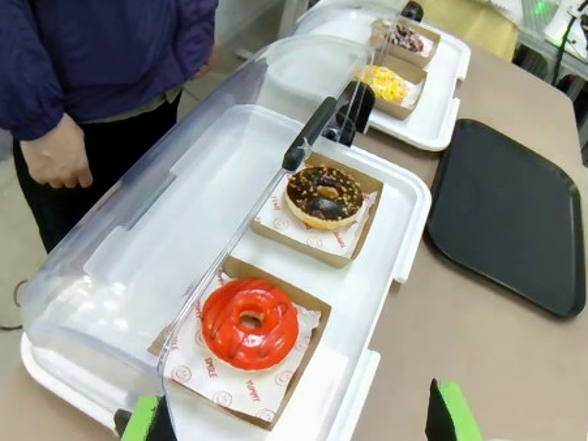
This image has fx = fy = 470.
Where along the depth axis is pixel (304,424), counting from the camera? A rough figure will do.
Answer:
~40 cm
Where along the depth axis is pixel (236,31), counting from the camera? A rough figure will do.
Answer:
~226 cm
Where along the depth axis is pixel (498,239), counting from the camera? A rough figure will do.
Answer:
~62 cm
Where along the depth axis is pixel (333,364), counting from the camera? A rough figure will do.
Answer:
~45 cm
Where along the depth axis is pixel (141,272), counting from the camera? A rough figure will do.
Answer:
~48 cm
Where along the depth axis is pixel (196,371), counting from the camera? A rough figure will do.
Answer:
~42 cm
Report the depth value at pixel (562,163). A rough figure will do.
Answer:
~80 cm
